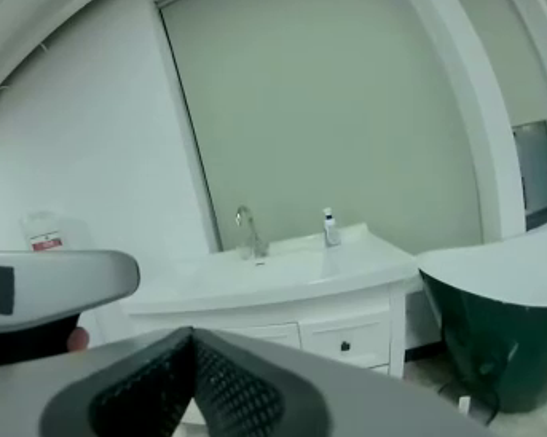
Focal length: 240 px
Question: is the camera less than 2.1m away from the point at x=401, y=157
Answer: Yes.

Question: is the camera less than 0.6m away from the point at x=386, y=160
Answer: No.

Question: is the camera less than 2m away from the point at x=176, y=219
Answer: Yes.

Question: is the camera less than 0.69m away from the point at x=345, y=166
Answer: No.

